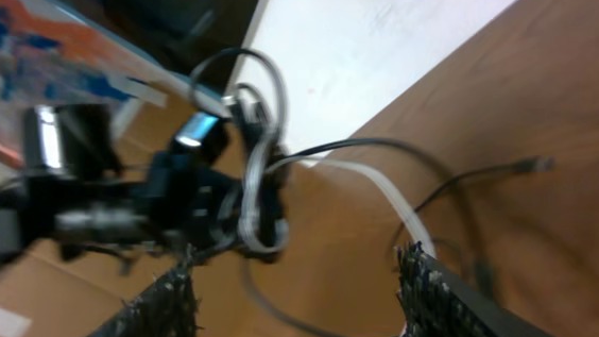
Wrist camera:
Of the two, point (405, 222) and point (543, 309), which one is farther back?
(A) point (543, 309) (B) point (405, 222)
B
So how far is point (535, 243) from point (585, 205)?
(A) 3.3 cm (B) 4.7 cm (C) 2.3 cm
B
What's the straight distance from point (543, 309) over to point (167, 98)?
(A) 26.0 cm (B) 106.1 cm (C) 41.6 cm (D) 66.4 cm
B
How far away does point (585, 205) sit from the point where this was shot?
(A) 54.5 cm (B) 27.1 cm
B
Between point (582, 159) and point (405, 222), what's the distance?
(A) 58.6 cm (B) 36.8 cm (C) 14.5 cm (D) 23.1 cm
D
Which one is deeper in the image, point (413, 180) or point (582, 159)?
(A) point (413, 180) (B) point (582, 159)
A
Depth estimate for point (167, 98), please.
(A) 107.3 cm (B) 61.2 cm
A
